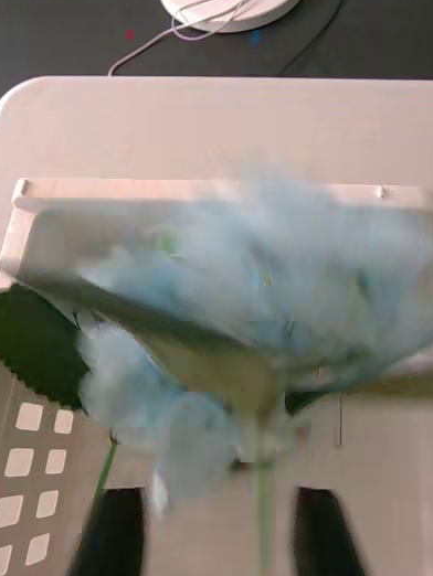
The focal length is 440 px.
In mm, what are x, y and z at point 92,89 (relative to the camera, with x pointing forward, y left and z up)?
(442, 127, 204)

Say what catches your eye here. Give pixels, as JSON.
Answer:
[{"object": "blue flower", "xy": [278, 297]}]

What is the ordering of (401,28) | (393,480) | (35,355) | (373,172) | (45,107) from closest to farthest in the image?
1. (35,355)
2. (393,480)
3. (373,172)
4. (45,107)
5. (401,28)

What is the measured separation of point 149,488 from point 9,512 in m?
0.089

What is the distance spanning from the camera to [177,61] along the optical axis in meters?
1.471

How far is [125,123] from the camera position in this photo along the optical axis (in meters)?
0.422

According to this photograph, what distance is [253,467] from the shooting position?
0.958 ft

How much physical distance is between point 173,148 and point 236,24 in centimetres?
131.2

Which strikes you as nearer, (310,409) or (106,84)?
(310,409)

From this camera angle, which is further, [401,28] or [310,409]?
[401,28]

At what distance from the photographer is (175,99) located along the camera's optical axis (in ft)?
1.397

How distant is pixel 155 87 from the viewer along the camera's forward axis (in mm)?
435

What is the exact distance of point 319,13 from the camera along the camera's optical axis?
1.479 m

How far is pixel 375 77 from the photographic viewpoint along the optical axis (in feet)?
4.432

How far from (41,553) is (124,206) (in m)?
0.224

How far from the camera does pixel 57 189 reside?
256 mm

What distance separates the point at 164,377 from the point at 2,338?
8.1 centimetres

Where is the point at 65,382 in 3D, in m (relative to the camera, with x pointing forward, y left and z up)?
(0.219, 0.076, -0.048)
